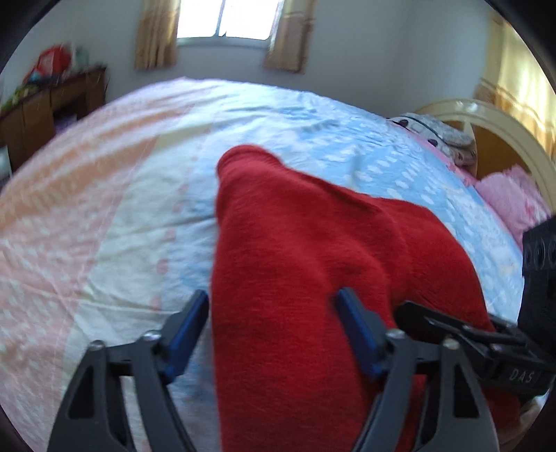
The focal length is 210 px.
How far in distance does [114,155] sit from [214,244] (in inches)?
7.71

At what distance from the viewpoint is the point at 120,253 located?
0.131 meters

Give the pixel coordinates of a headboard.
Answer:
[504,139]

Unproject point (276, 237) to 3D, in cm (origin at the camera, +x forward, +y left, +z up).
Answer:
(10.7, -0.3, -0.1)

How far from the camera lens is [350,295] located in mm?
93

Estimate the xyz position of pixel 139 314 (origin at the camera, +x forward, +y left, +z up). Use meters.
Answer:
(0.105, 0.080, -0.047)

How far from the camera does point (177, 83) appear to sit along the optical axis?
0.714 meters

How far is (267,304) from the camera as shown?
8.4 cm

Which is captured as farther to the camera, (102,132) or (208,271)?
(102,132)

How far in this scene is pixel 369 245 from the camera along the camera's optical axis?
130mm

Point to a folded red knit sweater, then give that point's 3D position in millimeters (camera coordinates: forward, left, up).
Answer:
(306, 264), at (102, -17, -14)

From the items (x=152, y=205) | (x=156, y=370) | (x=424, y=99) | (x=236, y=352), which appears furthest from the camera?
(x=424, y=99)

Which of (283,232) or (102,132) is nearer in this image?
(283,232)

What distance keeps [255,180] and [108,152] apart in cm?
22.4

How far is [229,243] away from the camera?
108 mm

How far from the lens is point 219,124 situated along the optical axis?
0.339m

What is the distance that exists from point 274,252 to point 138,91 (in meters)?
0.998

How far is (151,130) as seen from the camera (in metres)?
0.272

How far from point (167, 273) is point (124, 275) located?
0.108ft
